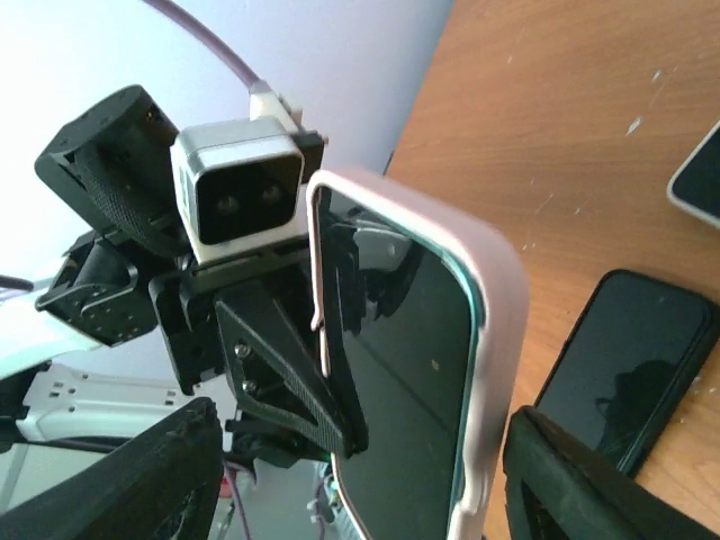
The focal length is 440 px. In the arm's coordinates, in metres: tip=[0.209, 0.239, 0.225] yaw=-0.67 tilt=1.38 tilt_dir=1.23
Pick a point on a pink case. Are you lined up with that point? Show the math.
Pink case: at (478, 246)
Where the gripper would land if lowered straight down: (429, 432)
Gap right in the image ≈ 0.042 m
Gap up in the image ≈ 0.016 m
Image right, in the arm's axes = (cos(yaw), sin(yaw)) = (cos(-0.67), sin(-0.67)) = (0.784, -0.621)
Image up, in the arm's axes = (-sin(yaw), cos(yaw)) = (0.621, 0.784)
Move = gap right × image right + gap up × image up = 0.042 × (0.784, -0.621) + 0.016 × (0.621, 0.784) = (0.043, -0.014) m
Target = tip + move = (0.209, 0.239) + (0.043, -0.014) = (0.252, 0.225) m
Length of the move = √(0.043² + (-0.014)²) = 0.045 m
Lined up (within 0.02 m)? 0.045 ≥ 0.02, so no
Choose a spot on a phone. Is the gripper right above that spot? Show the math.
Phone: at (644, 336)
Where the gripper would land if lowered straight down: (429, 432)
Gap right in the image ≈ -0.026 m, ignoring height (the point only appears right of the landing spot because of the viewpoint)
Gap up in the image ≈ 0.098 m
Image right, in the arm's axes = (cos(yaw), sin(yaw)) = (cos(-0.67), sin(-0.67)) = (0.784, -0.621)
Image up, in the arm's axes = (-sin(yaw), cos(yaw)) = (0.621, 0.784)
Move = gap right × image right + gap up × image up = -0.026 × (0.784, -0.621) + 0.098 × (0.621, 0.784) = (0.040, 0.093) m
Target = tip + move = (0.209, 0.239) + (0.040, 0.093) = (0.249, 0.332) m
Length of the move = √(0.040² + 0.093²) = 0.101 m
Lined up (within 0.02 m)? 0.101 ≥ 0.02, so no
